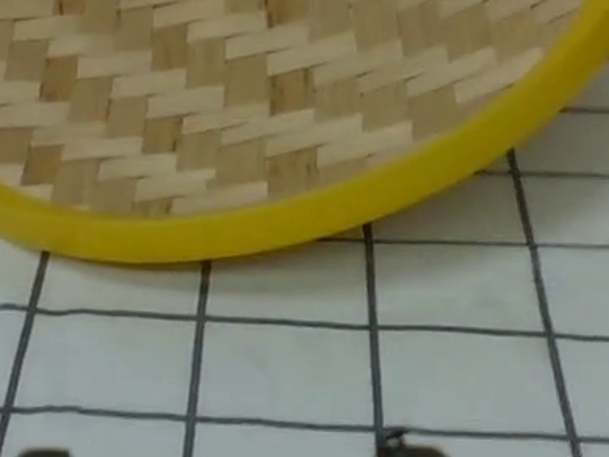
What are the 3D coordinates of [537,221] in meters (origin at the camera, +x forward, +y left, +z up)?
(0.439, -0.071, 0.002)

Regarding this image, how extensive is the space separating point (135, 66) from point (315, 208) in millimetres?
125

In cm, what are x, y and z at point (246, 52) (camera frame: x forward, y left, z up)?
(48.0, 2.0, 6.0)

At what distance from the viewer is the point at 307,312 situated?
401 millimetres

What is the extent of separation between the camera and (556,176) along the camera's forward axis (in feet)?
1.508

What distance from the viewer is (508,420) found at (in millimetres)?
370

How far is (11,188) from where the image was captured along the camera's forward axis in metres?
0.425

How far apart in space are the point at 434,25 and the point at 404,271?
8.9 centimetres

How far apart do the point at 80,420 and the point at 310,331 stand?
7.1 cm

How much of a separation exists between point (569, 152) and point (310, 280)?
0.110 metres

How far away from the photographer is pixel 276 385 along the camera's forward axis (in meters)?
0.376

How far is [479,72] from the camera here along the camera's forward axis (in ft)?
1.393

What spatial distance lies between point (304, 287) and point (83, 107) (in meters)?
0.108

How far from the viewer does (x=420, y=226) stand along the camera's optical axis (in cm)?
43.5

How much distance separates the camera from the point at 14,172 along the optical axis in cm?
43.6

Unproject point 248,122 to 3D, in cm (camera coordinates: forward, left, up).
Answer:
(44.8, 1.8, 3.4)

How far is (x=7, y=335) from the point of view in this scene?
0.387 m

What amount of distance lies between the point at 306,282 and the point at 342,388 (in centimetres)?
4.5
